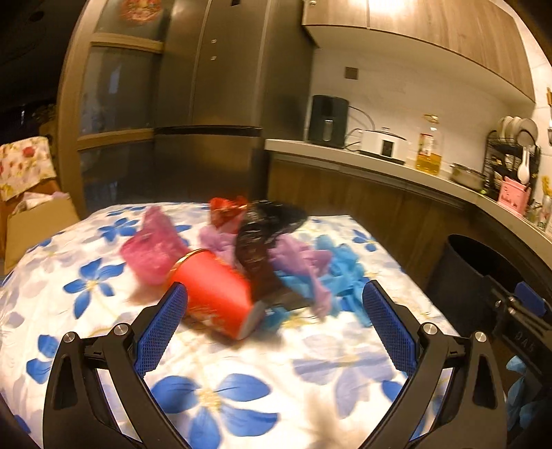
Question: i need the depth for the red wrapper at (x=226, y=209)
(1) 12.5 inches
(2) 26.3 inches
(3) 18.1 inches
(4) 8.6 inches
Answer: 1

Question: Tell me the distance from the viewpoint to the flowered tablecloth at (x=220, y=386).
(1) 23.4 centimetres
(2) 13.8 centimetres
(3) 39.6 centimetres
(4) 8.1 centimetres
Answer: 2

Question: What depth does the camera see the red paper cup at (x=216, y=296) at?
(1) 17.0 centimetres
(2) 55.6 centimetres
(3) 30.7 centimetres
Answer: 1

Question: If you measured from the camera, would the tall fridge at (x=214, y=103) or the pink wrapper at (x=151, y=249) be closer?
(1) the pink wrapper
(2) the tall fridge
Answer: 1

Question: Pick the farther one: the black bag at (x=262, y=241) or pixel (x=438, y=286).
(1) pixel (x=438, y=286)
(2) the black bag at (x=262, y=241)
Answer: 1

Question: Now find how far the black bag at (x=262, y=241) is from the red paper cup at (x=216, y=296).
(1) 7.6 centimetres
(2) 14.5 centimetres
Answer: 1

